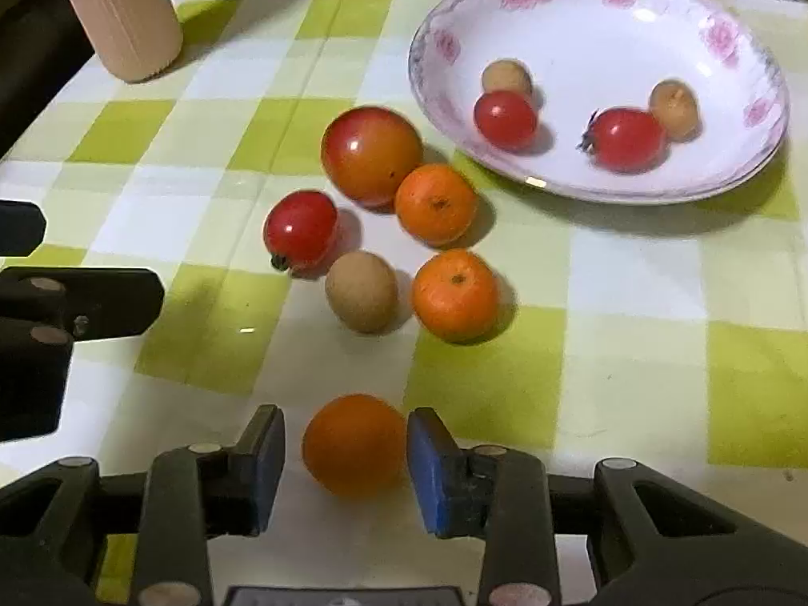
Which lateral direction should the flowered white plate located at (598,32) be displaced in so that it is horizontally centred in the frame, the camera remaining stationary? left
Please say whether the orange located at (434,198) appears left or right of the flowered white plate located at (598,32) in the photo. left
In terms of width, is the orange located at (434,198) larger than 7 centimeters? Nope.
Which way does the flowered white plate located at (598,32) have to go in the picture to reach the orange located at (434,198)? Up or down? down
